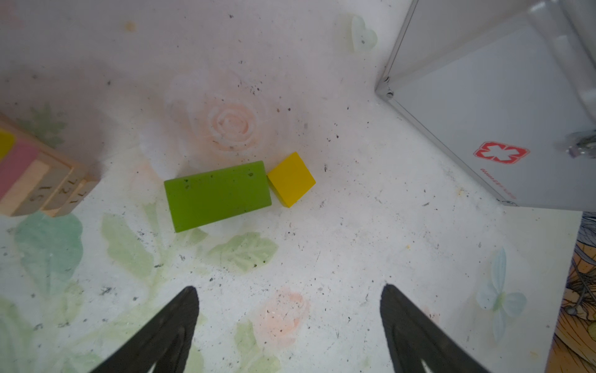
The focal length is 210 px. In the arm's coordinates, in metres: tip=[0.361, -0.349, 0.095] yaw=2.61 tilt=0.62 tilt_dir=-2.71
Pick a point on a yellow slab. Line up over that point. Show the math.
Yellow slab: at (292, 181)
Going straight down, the gripper lands at: (250, 252)
Error right in the picture ≈ 0.029 m
Error up in the picture ≈ 0.051 m
Picture right, in the arm's axes = (cos(yaw), sin(yaw)) = (cos(2.61), sin(2.61)) = (-0.862, 0.507)
Picture up, in the arm's axes = (-sin(yaw), cos(yaw)) = (-0.507, -0.862)
Move = error right * picture right + error up * picture up = 0.029 * (-0.862, 0.507) + 0.051 * (-0.507, -0.862) = (-0.051, -0.029) m
New position = tip + move = (0.361, -0.349) + (-0.051, -0.029) = (0.310, -0.378) m
Length of the move = sqrt((-0.051)^2 + (-0.029)^2) = 0.059 m
Already lined up (within 0.02 m)? 0.059 >= 0.02, so no
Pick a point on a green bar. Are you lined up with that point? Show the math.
Green bar: at (208, 197)
Going straight down, the gripper lands at: (250, 252)
Error right in the picture ≈ -0.033 m
Error up in the picture ≈ 0.042 m
Picture right, in the arm's axes = (cos(yaw), sin(yaw)) = (cos(2.61), sin(2.61)) = (-0.862, 0.507)
Picture up, in the arm's axes = (-sin(yaw), cos(yaw)) = (-0.507, -0.862)
Move = error right * picture right + error up * picture up = -0.033 * (-0.862, 0.507) + 0.042 * (-0.507, -0.862) = (0.007, -0.053) m
New position = tip + move = (0.361, -0.349) + (0.007, -0.053) = (0.368, -0.402) m
Length of the move = sqrt(0.007^2 + (-0.053)^2) = 0.053 m
Lined up (within 0.02 m)? 0.053 >= 0.02, so no
